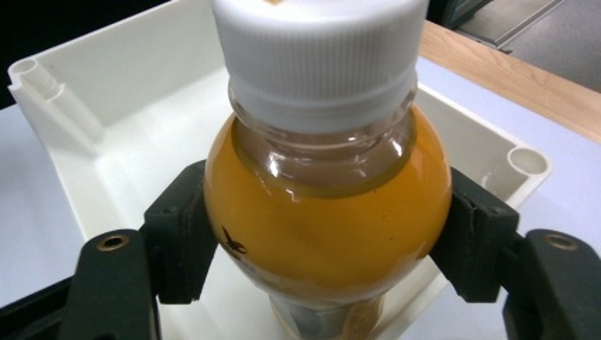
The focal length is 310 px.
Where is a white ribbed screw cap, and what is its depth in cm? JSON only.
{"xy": [319, 54], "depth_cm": 4.6}
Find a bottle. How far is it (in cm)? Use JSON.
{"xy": [328, 176], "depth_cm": 6.2}
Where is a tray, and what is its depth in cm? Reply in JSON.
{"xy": [119, 95], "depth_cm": 27.6}
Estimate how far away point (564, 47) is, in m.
1.43
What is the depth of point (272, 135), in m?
0.06
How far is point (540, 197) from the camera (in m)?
0.22
